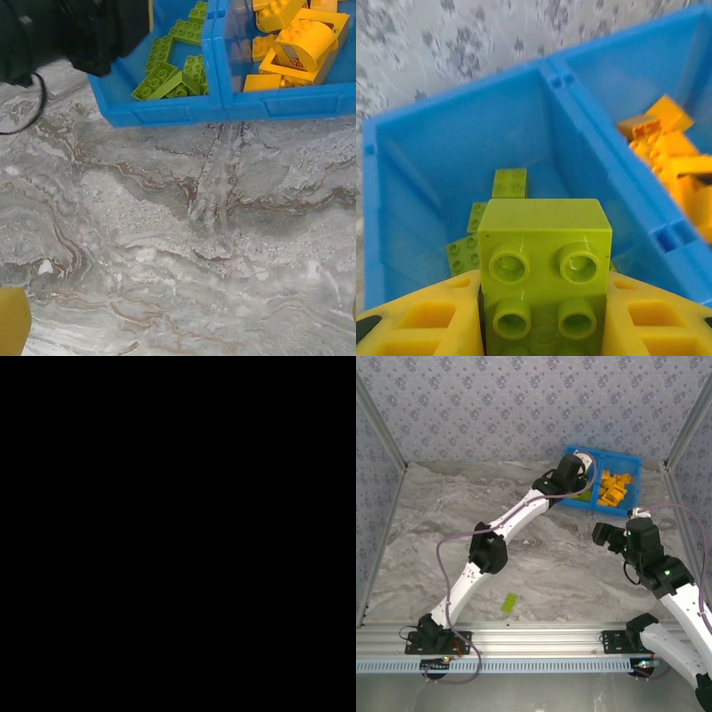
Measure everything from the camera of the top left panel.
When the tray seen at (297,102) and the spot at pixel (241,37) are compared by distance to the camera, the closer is the tray seen at (297,102).
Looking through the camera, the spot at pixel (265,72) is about 37.0 centimeters away.
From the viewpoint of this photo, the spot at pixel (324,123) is 35.0 centimeters away.
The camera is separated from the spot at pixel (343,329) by 26.7 centimeters.
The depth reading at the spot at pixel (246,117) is 35.6 centimeters.
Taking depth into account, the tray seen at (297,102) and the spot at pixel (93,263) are 28.0 centimeters apart.
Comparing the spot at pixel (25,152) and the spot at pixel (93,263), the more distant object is the spot at pixel (25,152).
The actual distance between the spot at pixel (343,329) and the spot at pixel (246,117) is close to 21.8 centimeters.
